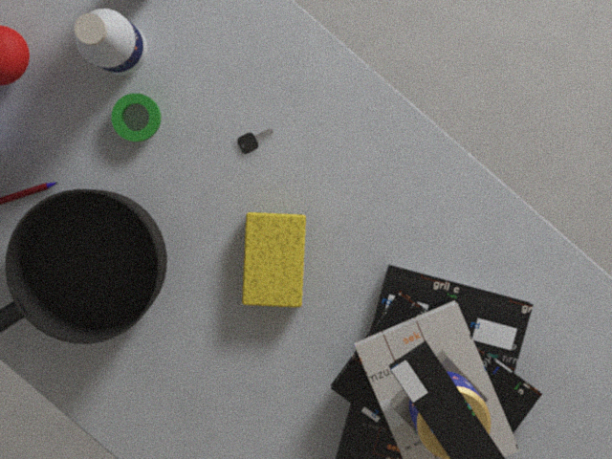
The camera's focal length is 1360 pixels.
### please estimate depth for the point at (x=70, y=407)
Roughly 1.58 m.

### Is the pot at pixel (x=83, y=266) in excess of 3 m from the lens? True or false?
false

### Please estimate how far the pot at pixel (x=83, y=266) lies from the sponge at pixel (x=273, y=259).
Best guess: 0.22 m.

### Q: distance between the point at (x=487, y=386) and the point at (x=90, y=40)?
Around 0.58 m, point to point.

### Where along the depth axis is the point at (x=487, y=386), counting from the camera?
It's 1.51 m away.

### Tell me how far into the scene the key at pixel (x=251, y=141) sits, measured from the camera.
About 1.57 m.

